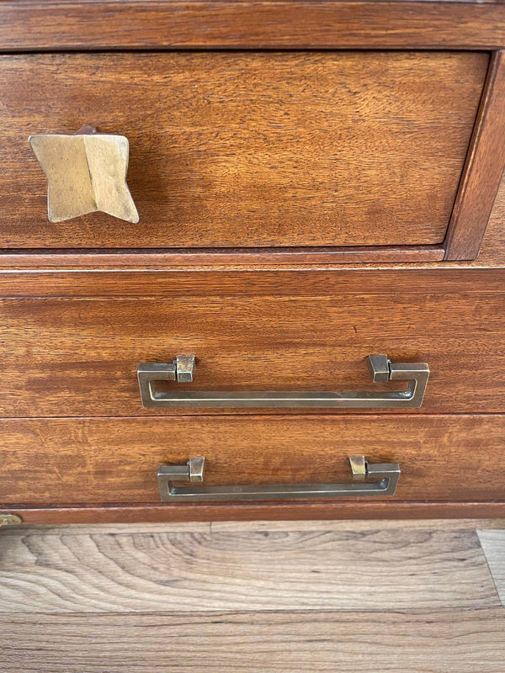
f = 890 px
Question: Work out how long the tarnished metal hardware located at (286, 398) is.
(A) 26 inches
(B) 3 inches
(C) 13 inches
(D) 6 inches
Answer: (D)

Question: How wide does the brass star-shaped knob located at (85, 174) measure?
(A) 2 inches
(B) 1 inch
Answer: (A)

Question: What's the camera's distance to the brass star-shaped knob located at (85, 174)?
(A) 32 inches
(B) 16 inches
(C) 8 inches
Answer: (B)

